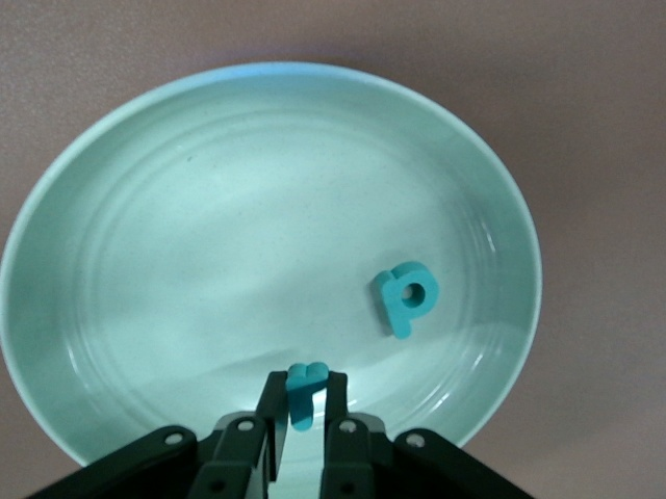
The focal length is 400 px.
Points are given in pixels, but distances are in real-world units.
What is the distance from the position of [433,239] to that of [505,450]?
15.3 centimetres

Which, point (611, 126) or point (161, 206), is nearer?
point (161, 206)

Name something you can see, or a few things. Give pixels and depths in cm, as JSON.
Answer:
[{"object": "pale green plate", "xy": [208, 208], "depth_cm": 15.0}]

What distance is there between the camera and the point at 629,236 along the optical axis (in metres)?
0.189

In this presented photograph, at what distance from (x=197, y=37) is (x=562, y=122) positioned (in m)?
0.143

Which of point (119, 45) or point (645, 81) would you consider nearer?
point (119, 45)

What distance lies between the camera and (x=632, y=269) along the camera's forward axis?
198mm

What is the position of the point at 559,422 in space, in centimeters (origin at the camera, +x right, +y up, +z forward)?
(13.1, -10.1, 23.4)

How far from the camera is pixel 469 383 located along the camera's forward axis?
18.7 cm

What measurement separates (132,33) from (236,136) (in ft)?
0.148

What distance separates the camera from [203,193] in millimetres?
147

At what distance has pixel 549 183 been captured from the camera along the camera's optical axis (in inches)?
6.79

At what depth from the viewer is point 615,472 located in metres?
0.262

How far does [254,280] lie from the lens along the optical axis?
0.164 meters

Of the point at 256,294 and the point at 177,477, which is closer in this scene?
the point at 177,477

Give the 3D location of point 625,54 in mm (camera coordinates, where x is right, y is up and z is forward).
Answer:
(113, 77, 156)

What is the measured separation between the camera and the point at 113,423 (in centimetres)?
16.8

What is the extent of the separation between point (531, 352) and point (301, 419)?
0.423ft
